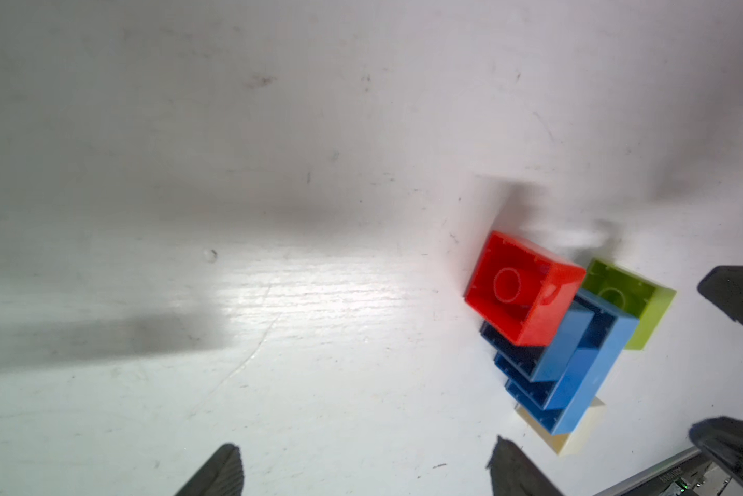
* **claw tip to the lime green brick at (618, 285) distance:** 15 centimeters
